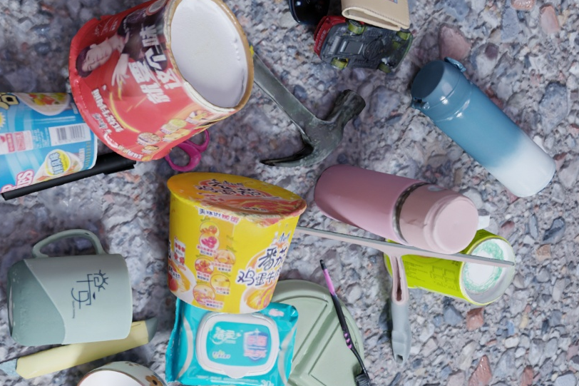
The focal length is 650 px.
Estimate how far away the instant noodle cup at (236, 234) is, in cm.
65.5
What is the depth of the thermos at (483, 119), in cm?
78.6
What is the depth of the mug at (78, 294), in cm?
62.8
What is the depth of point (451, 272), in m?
0.720
